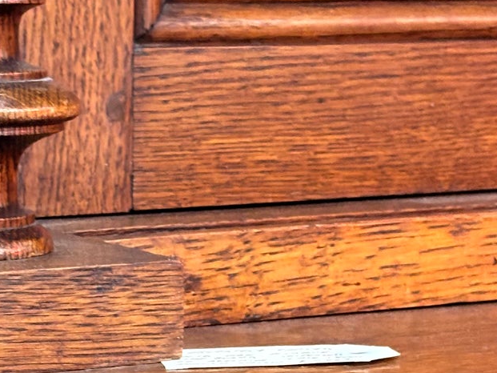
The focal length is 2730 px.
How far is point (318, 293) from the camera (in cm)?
141.4
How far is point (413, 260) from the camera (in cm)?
143.8
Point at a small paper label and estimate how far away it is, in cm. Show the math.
Location: (279, 354)
Endpoints: (162, 361), (397, 351)
Span in the image = sqrt((397 - 162)^2 + (361 - 351)^2) = 235 px
True span: about 10.9 cm
Depth = focal length * true span / span in the image = 2730 * 10.9 / 235 = 126.6 cm
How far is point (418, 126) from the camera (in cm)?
146.7
